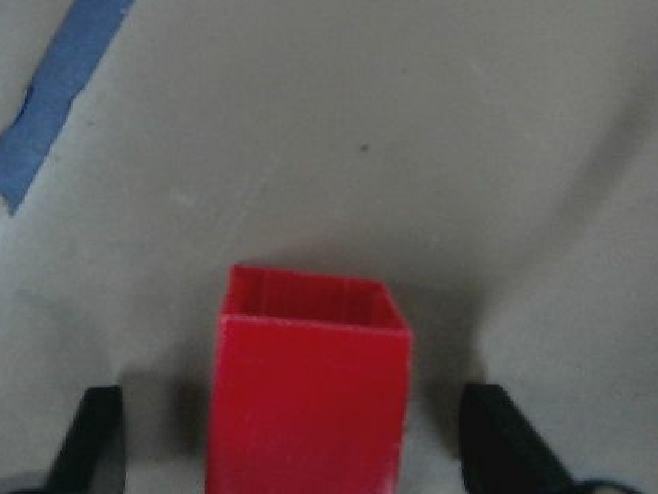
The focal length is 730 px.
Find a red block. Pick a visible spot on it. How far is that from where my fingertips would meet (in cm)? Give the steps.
Where the fingertips would meet: at (290, 417), depth: about 16.0 cm
Red block: at (313, 354), depth: about 11.7 cm
Ahead = object depth - fingertip depth = 11.7 - 16.0 = -4.3 cm
Right of the fingertips: about 0.0 cm
Down from the fingertips: about -2.6 cm
Straight-line distance = sqrt(ahead^2 + right^2 + down^2) = sqrt((-4.3)^2 + 0.0^2 + (-2.6)^2) = 5.0 cm
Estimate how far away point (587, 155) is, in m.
0.14
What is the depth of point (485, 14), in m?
0.14
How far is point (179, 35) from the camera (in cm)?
14.3
